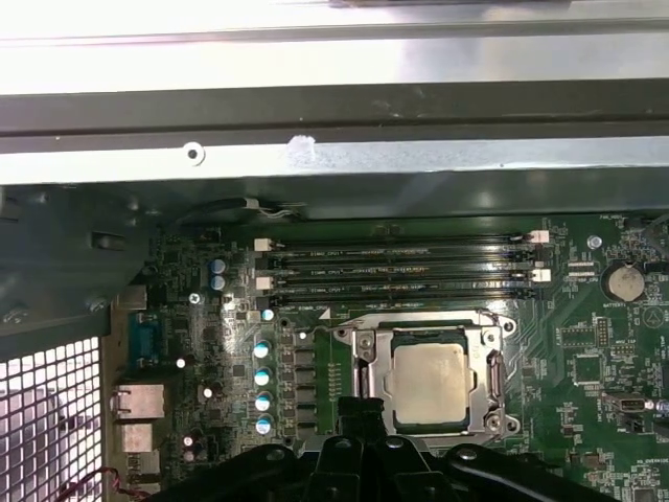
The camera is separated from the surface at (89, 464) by 185 mm.
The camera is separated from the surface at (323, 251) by 233 mm.
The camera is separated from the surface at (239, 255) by 234 mm.
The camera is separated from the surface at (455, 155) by 86 mm.
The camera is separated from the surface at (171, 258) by 234 mm.
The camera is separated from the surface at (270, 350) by 232 mm.
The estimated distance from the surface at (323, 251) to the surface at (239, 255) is 47 mm.
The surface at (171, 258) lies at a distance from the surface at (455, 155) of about 189 mm.
